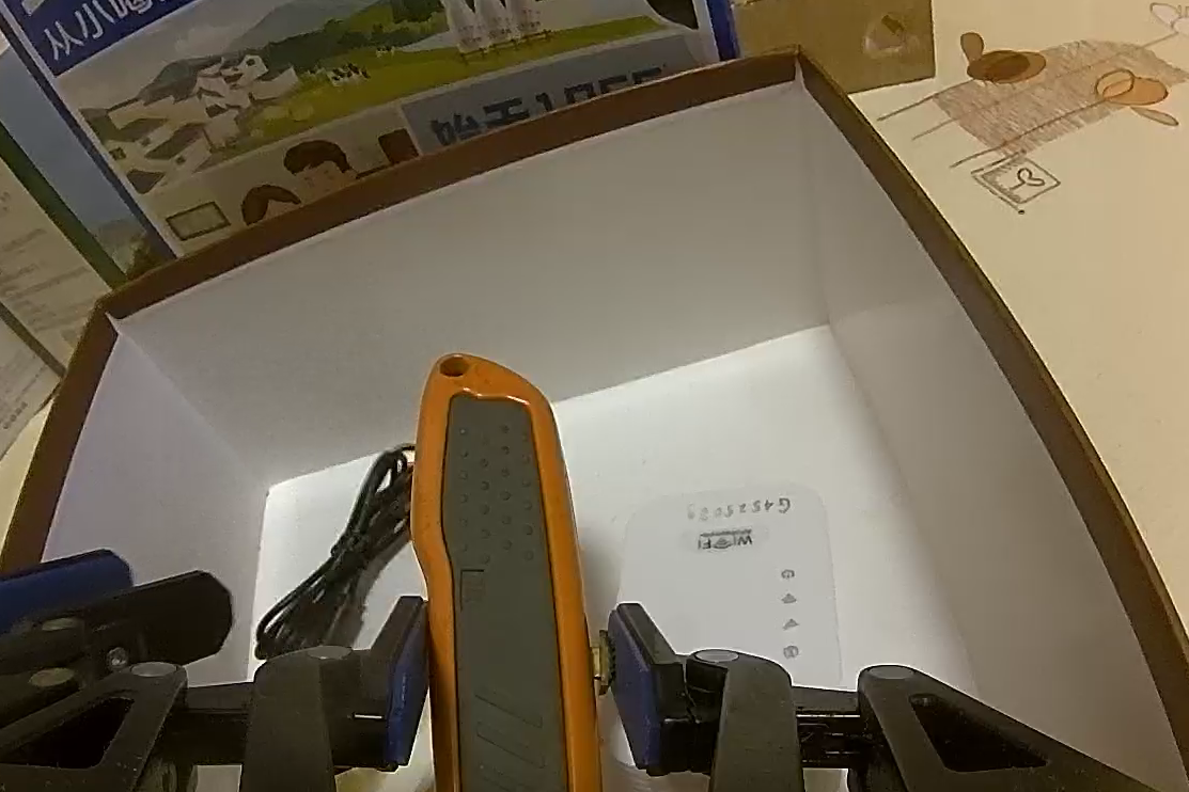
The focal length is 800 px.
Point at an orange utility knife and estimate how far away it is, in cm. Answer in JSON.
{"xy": [489, 497], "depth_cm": 14.6}
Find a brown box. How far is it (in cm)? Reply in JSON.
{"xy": [857, 1], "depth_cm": 32.9}
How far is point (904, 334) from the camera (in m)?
0.190
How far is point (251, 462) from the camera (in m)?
0.318
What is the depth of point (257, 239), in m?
0.239
